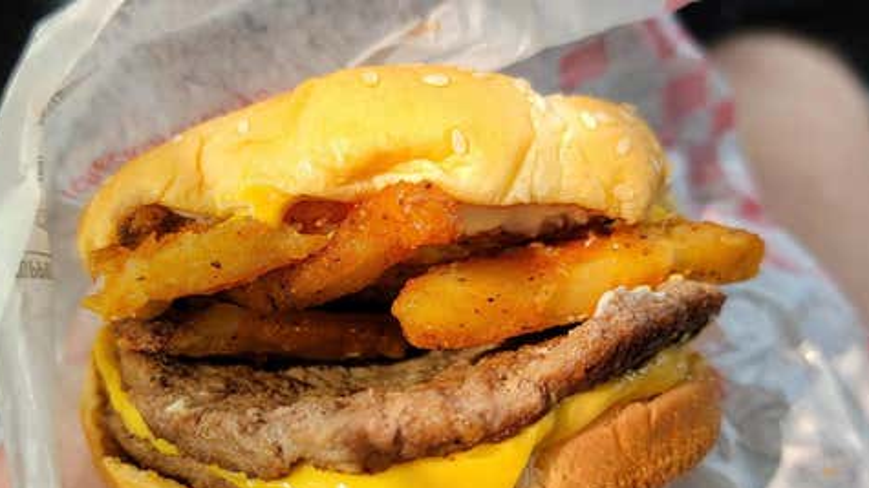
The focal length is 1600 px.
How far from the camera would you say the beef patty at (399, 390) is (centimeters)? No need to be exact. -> That's 26 centimeters.
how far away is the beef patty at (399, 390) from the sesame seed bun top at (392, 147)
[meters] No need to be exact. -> My estimate is 0.04 meters.
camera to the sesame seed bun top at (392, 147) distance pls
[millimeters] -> It's roughly 258 millimeters from the lens.
